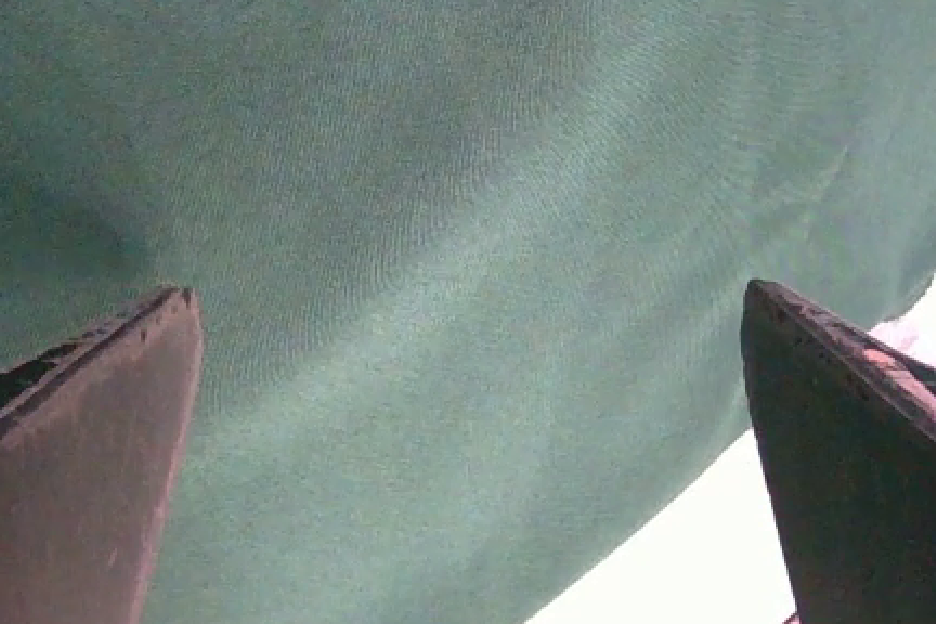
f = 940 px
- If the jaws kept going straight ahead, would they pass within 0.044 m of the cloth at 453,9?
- yep
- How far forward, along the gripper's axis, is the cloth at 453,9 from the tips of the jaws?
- 5.0 cm
